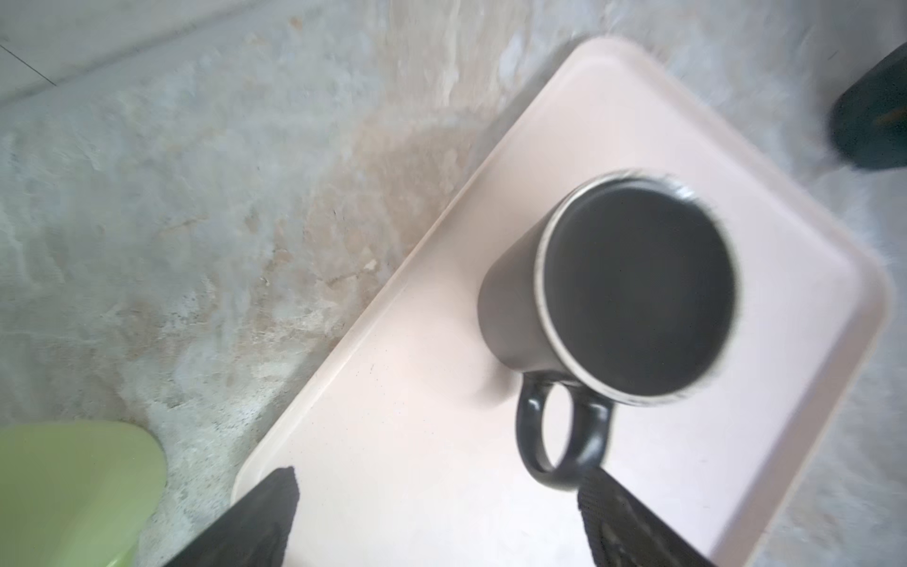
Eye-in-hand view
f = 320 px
in-plane offset from the gripper axis to the mug at (609, 294) (cm; positive means left and up): -6, 4
Euclidean distance to the pink tray at (392, 433) from fingertips (cm): 11
